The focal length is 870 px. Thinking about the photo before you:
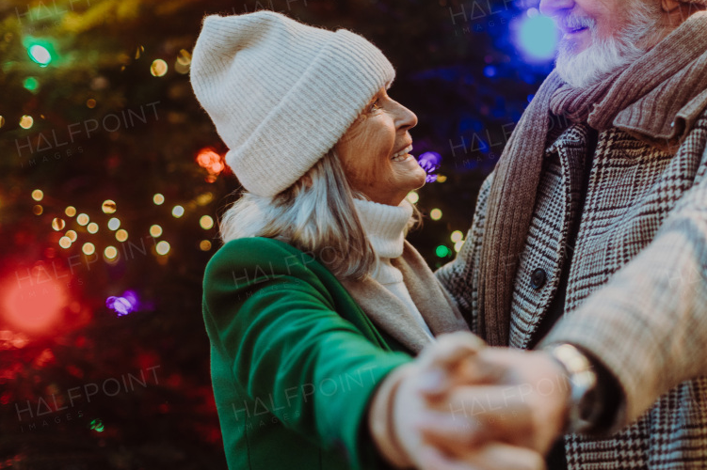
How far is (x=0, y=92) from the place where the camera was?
254 cm

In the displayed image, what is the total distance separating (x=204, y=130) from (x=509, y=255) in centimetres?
121

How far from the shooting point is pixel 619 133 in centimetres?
147

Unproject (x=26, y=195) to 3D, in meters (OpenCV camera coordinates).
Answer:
(-0.95, -0.12, 2.67)

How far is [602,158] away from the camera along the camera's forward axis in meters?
1.49

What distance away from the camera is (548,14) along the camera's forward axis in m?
1.69

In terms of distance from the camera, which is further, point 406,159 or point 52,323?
point 52,323

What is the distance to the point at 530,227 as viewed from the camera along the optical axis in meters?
1.64

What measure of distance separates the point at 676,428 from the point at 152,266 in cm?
180

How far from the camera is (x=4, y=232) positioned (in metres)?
2.73

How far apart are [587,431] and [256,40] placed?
100cm

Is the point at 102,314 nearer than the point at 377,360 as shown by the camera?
No

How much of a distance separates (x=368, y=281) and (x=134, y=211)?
1.37 meters

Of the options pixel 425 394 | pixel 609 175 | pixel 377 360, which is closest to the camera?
pixel 425 394

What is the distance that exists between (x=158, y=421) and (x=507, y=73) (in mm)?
1486

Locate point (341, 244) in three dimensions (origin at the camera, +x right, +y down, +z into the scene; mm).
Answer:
(-19, 16, 1457)

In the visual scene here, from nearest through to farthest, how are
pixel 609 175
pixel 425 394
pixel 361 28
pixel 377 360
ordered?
pixel 425 394 < pixel 377 360 < pixel 609 175 < pixel 361 28

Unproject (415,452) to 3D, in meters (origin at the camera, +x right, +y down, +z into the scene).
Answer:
(0.06, 0.19, 0.77)

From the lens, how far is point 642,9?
157cm

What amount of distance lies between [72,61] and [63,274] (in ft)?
2.14

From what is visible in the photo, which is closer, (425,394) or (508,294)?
(425,394)

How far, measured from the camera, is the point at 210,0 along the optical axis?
2632 millimetres

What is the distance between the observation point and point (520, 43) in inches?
99.2
